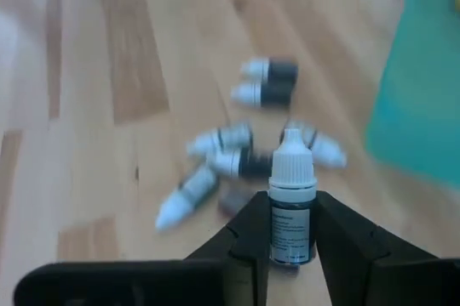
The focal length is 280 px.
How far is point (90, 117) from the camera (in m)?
0.228
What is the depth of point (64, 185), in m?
0.199
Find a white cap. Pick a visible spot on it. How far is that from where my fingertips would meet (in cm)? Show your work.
Where the fingertips would meet: at (291, 201), depth ≈ 10.9 cm
White cap: at (293, 182), depth ≈ 9.4 cm
Forward = object depth - fingertip depth = 9.4 - 10.9 = -1.5 cm
Right of the fingertips ≈ -0.1 cm
Down from the fingertips ≈ -0.9 cm
Straight-line distance = √(forward² + right² + down²) = √((-1.5)² + (-0.1)² + (-0.9)²) = 1.8 cm
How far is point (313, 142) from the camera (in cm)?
19.0
